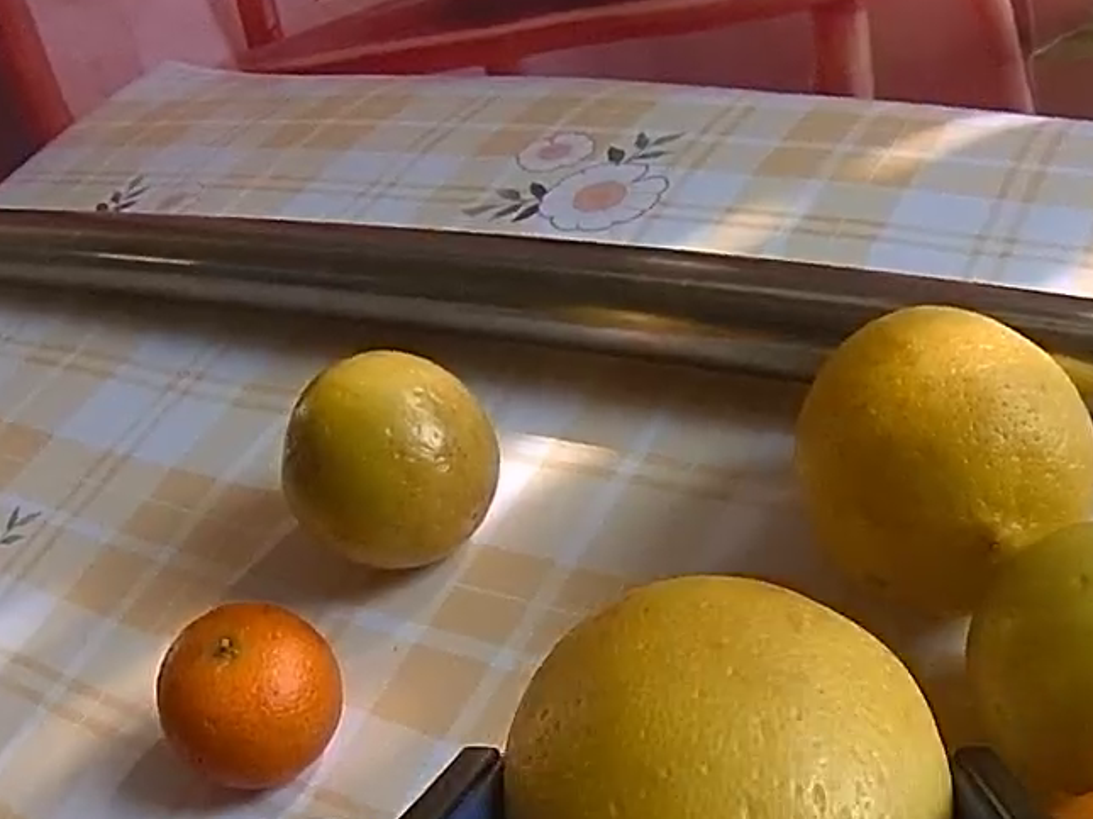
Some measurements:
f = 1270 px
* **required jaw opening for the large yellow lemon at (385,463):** 47 mm.
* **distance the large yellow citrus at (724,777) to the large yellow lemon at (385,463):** 164 mm.
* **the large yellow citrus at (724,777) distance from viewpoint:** 108 mm.
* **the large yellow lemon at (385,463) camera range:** 254 mm.
